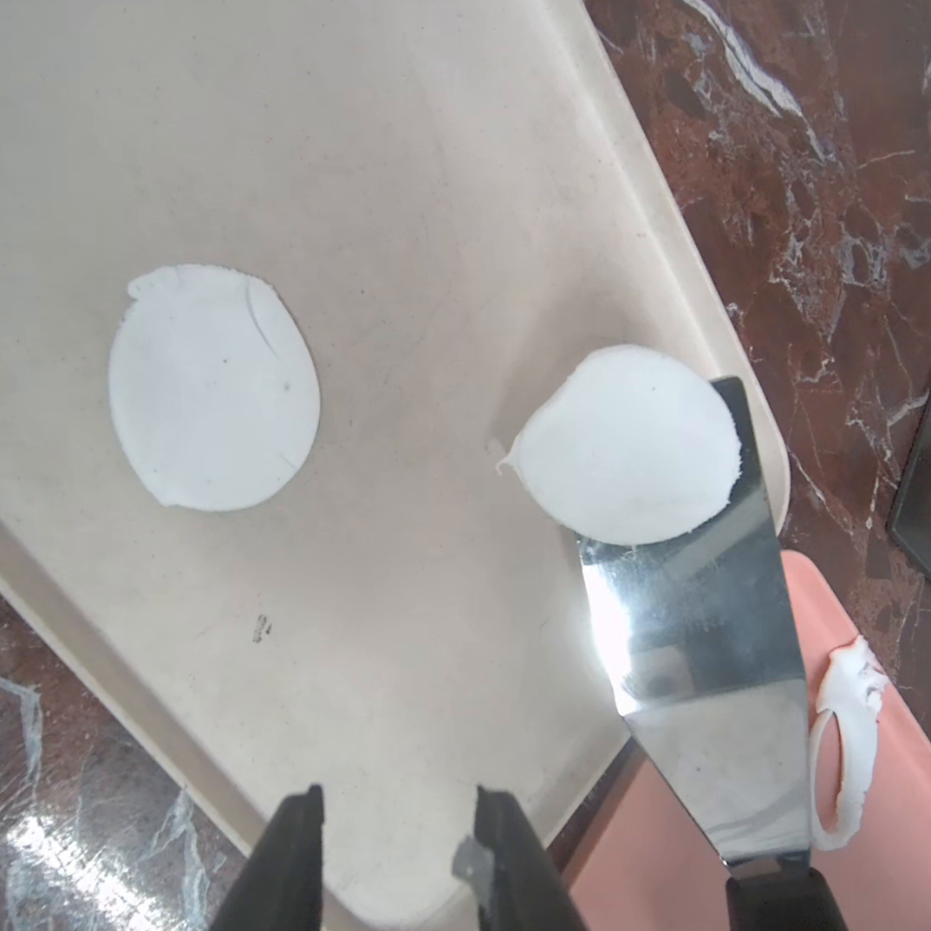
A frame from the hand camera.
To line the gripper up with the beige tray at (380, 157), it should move 0.5 cm left and 9.4 cm up.
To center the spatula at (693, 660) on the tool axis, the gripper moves 9.7 cm right and 4.2 cm down.
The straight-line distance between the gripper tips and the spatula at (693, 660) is 13.5 cm.
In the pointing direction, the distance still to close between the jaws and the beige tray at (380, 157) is 16.3 cm.
